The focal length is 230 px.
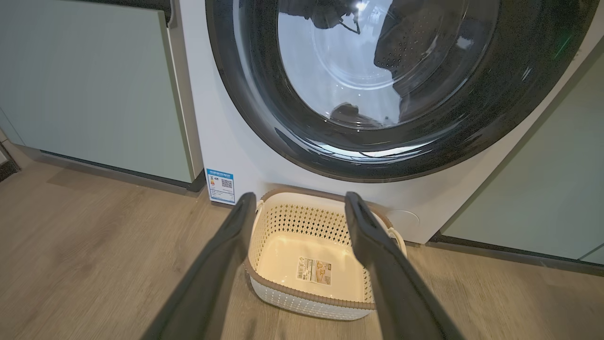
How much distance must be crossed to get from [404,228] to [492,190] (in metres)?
0.204

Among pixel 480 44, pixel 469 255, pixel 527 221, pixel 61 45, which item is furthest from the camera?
pixel 469 255

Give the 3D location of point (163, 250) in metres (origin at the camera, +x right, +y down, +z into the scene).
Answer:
(-0.327, 0.203, 0.538)

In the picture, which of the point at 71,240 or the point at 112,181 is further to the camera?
the point at 112,181

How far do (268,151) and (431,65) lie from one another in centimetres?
31.6

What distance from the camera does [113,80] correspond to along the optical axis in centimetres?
42.0

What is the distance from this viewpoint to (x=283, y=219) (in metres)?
0.566

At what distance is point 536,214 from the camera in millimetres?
475

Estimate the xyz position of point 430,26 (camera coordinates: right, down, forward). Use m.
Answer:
(0.173, -0.186, 0.302)

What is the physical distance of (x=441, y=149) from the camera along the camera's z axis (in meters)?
0.369

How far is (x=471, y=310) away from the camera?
0.510 metres

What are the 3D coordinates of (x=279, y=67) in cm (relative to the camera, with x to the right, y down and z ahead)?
(-3.5, -15.6, 36.9)

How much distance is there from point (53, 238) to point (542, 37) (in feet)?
3.221

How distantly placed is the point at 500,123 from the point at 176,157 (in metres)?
0.617

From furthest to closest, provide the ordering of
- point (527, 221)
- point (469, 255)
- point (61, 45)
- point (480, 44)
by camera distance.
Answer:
1. point (469, 255)
2. point (527, 221)
3. point (61, 45)
4. point (480, 44)

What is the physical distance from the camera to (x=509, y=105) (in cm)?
30.6

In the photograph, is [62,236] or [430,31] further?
[62,236]

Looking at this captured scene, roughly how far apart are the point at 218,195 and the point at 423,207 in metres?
0.498

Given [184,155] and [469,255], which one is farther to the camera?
[469,255]

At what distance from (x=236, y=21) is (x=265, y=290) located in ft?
1.356

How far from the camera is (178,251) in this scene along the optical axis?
0.540m

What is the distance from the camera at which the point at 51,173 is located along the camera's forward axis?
2.200ft

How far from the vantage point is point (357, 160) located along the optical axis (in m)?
0.413
